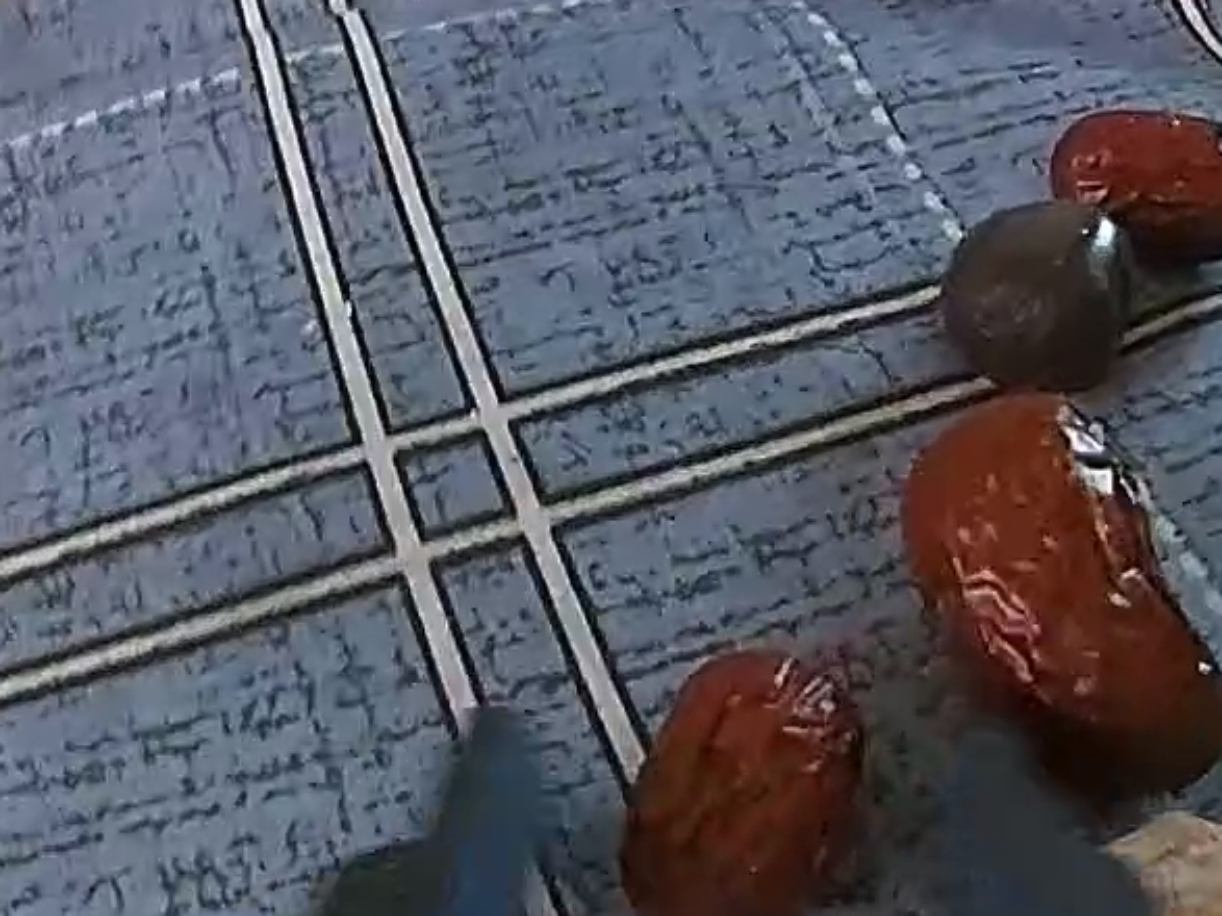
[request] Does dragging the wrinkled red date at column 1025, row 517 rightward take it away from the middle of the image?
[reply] Yes
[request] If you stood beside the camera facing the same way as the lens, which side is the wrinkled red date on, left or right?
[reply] Right
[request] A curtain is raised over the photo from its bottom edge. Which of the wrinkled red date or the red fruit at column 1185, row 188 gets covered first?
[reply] The wrinkled red date
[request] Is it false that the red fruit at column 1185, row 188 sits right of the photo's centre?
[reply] No
